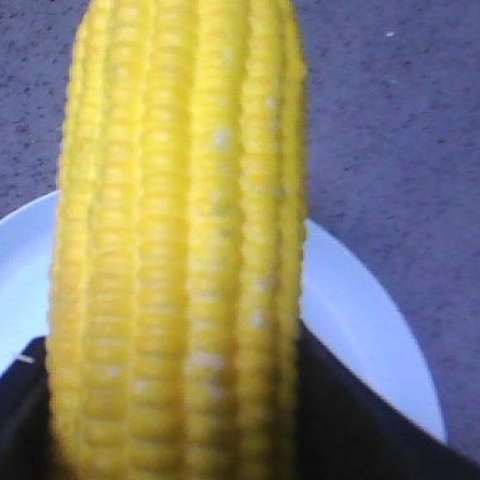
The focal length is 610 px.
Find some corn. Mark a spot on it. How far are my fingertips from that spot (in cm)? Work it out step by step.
Where the fingertips would meet: pixel (176, 379), depth ≈ 11.7 cm
Corn: pixel (177, 268), depth ≈ 8.5 cm
Ahead = object depth − fingertip depth = 8.5 − 11.7 = -3.2 cm
Right of the fingertips ≈ -0.1 cm
Down from the fingertips ≈ -2.4 cm
Total distance = √(ahead² + right² + down²) = √((-3.2)² + (-0.1)² + (-2.4)²) = 4.0 cm
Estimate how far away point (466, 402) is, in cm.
23.0
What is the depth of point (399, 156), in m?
0.279
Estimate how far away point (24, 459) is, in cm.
7.4
